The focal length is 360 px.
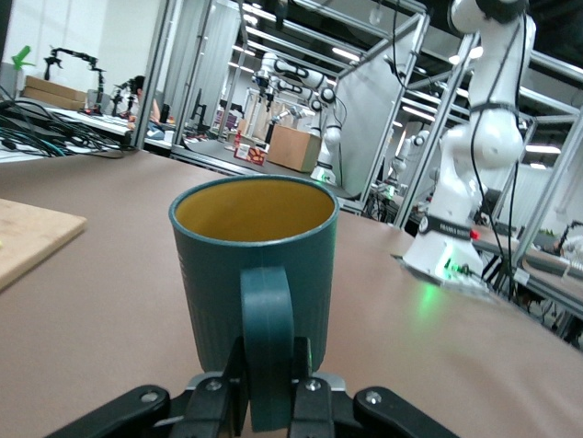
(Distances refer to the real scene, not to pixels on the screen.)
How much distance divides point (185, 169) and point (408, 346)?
3.648ft

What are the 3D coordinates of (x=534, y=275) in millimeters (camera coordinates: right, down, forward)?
(1054, 245, 1522)

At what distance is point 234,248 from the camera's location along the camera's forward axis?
0.14 m

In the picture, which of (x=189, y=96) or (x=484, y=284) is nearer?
(x=484, y=284)

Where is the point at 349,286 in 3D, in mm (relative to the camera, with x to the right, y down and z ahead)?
(105, 122, 640)

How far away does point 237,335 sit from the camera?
0.518 feet

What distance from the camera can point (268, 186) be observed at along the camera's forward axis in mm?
200

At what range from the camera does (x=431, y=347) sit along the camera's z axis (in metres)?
0.49

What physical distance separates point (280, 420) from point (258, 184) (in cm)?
11.6

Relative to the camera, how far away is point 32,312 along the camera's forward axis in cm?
31.3

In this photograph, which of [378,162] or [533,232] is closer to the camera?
[533,232]

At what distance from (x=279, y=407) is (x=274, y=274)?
0.05 meters

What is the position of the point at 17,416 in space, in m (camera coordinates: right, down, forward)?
(-0.168, 0.121, 0.217)

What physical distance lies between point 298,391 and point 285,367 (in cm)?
1.8

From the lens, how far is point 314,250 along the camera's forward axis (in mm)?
148

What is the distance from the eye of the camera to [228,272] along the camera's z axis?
0.14m

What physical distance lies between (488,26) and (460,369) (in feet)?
2.43

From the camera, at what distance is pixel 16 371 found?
24.9cm

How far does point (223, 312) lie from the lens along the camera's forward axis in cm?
15.2

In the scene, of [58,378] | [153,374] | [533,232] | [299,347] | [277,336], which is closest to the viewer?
[277,336]

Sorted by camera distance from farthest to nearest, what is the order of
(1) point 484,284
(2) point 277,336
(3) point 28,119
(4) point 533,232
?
1. (4) point 533,232
2. (3) point 28,119
3. (1) point 484,284
4. (2) point 277,336

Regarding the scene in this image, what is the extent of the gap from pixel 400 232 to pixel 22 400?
56.91 inches

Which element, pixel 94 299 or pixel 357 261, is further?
pixel 357 261
